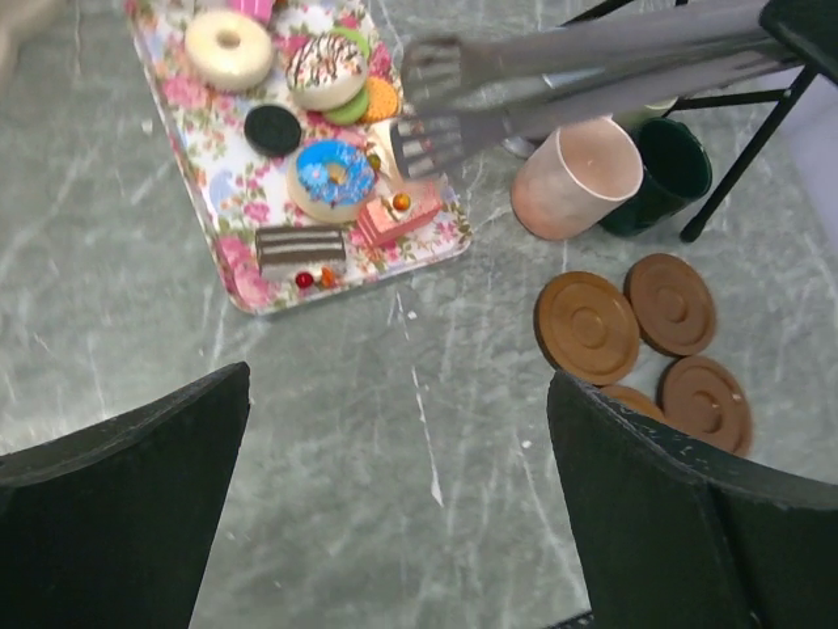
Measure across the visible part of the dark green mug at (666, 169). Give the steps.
Real size: about 10.5 cm
Edge pixels: (646, 230), (682, 123)
Apparent size = sqrt((682 - 646)^2 + (230 - 123)^2) = 113 px
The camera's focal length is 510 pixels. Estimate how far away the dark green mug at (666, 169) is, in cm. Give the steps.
Distance from the camera = focal length * real size / apparent size = 510 * 10.5 / 113 = 47.4 cm
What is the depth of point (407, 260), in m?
0.44
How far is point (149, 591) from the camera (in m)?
0.10
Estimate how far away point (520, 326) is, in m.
0.46
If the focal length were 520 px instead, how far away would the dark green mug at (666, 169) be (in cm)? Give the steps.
Distance from the camera = focal length * real size / apparent size = 520 * 10.5 / 113 = 48.3 cm
